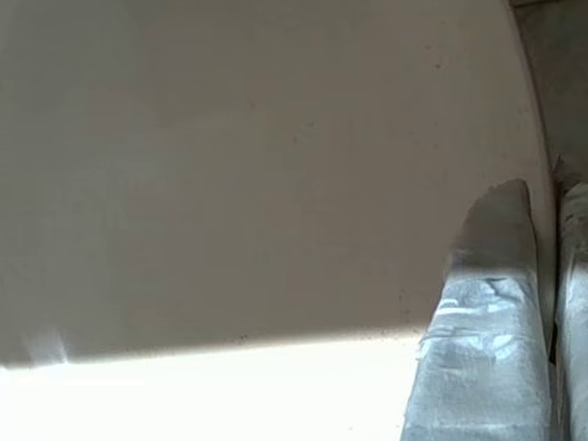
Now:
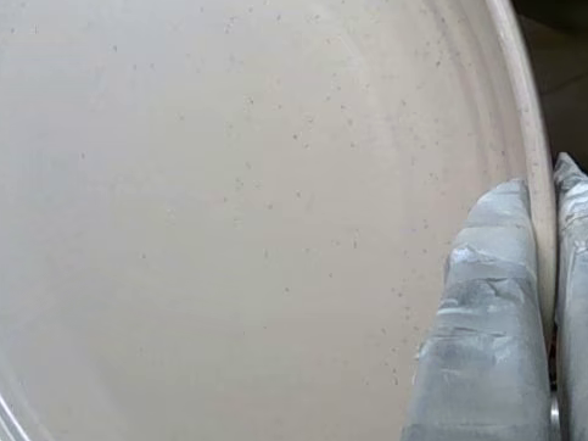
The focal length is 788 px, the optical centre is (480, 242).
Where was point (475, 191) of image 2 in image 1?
moved
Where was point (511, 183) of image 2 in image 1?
moved
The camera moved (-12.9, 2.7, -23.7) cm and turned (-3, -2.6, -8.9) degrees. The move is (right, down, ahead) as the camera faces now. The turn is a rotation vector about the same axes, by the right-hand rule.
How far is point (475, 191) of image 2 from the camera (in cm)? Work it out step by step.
In image 1: it moved, so can't triangulate
Depth ≈ 15.2 cm
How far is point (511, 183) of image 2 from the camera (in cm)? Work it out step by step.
In image 1: it moved, so can't triangulate
Depth ≈ 13.5 cm
